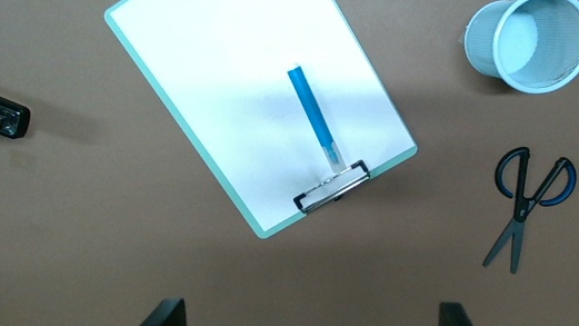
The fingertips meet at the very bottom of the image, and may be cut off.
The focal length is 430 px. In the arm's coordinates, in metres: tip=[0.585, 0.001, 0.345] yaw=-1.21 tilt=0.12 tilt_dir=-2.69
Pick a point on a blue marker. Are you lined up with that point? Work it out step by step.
Blue marker: at (311, 107)
Spot straight below the gripper: (328, 141)
Error right in the picture ≈ -0.017 m
Error up in the picture ≈ 0.040 m
Picture right, in the arm's axes = (cos(yaw), sin(yaw)) = (cos(-1.21), sin(-1.21)) = (0.353, -0.936)
Picture up, in the arm's axes = (-sin(yaw), cos(yaw)) = (0.936, 0.353)
Move = error right · picture right + error up · picture up = -0.017 · (0.353, -0.936) + 0.040 · (0.936, 0.353) = (0.031, 0.030) m
New position = tip + move = (0.585, 0.001) + (0.031, 0.030) = (0.616, 0.031) m
Distance to move = √(0.031² + 0.030²) = 0.043 m
Lined up (within 0.02 m)? 0.043 ≥ 0.02, so no
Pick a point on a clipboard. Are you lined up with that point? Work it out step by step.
Clipboard: at (245, 10)
Spot straight below the gripper: (328, 141)
Error right in the picture ≈ -0.087 m
Error up in the picture ≈ 0.144 m
Picture right, in the arm's axes = (cos(yaw), sin(yaw)) = (cos(-1.21), sin(-1.21)) = (0.353, -0.936)
Picture up, in the arm's axes = (-sin(yaw), cos(yaw)) = (0.936, 0.353)
Move = error right · picture right + error up · picture up = -0.087 · (0.353, -0.936) + 0.144 · (0.936, 0.353) = (0.104, 0.132) m
New position = tip + move = (0.585, 0.001) + (0.104, 0.132) = (0.689, 0.133) m
Distance to move = √(0.104² + 0.132²) = 0.168 m
Lined up (within 0.02 m)? 0.168 ≥ 0.02, so no
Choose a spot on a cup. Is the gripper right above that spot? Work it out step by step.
Cup: at (531, 42)
Spot straight below the gripper: (328, 141)
Error right in the picture ≈ 0.224 m
Error up in the picture ≈ 0.106 m
Picture right, in the arm's axes = (cos(yaw), sin(yaw)) = (cos(-1.21), sin(-1.21)) = (0.353, -0.936)
Picture up, in the arm's axes = (-sin(yaw), cos(yaw)) = (0.936, 0.353)
Move = error right · picture right + error up · picture up = 0.224 · (0.353, -0.936) + 0.106 · (0.936, 0.353) = (0.178, -0.172) m
New position = tip + move = (0.585, 0.001) + (0.178, -0.172) = (0.763, -0.171) m
Distance to move = √(0.178² + (-0.172)²) = 0.248 m
Lined up (within 0.02 m)? 0.248 ≥ 0.02, so no
